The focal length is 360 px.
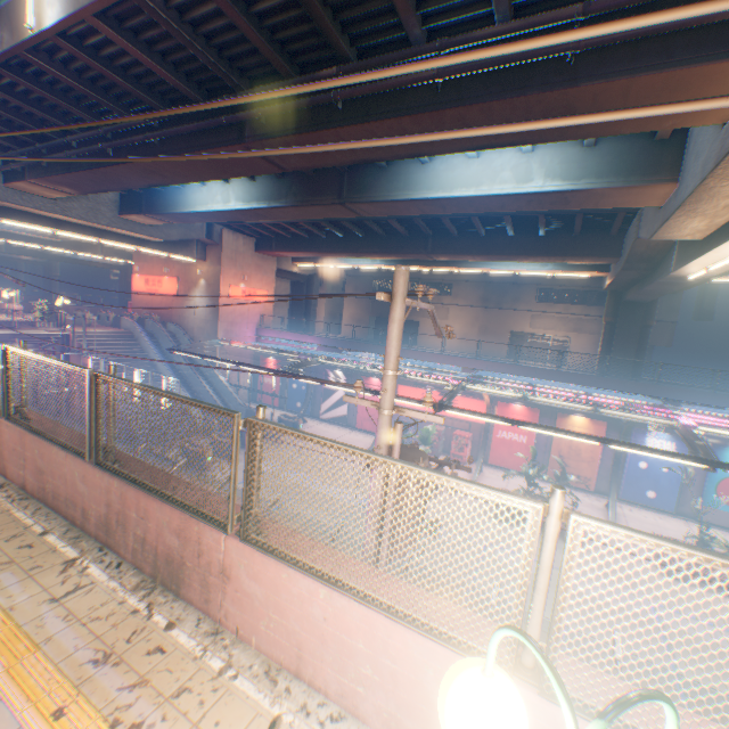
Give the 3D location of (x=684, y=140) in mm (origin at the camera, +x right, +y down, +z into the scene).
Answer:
(8923, -6251, 10180)

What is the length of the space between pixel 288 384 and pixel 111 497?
2831 centimetres

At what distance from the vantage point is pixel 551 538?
2291 mm

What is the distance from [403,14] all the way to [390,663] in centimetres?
1014

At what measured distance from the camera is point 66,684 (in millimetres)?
3006

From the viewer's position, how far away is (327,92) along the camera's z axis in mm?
9242

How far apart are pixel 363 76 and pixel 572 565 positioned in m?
2.88

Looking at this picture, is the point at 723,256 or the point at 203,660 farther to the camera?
the point at 723,256

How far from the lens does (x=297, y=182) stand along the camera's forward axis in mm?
16406

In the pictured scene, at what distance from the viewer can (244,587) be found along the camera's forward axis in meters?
3.47

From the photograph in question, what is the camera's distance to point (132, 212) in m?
22.3

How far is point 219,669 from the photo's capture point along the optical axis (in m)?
3.27

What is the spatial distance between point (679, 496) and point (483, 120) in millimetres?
22957

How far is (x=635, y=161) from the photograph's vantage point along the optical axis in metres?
10.7

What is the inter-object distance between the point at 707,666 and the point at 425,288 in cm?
4234

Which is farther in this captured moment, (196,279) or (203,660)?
(196,279)

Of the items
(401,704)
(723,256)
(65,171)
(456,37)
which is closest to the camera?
(401,704)

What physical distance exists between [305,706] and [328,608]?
834 millimetres

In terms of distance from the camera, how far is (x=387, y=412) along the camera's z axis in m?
4.97

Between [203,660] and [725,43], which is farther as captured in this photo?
[725,43]

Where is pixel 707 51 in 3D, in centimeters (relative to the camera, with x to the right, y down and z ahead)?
(556, -507, 591)

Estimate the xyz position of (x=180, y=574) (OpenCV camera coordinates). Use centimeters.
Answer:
(-198, 227, 393)

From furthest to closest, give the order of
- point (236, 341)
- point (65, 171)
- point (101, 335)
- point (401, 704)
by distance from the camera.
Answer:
point (101, 335) > point (236, 341) > point (65, 171) > point (401, 704)
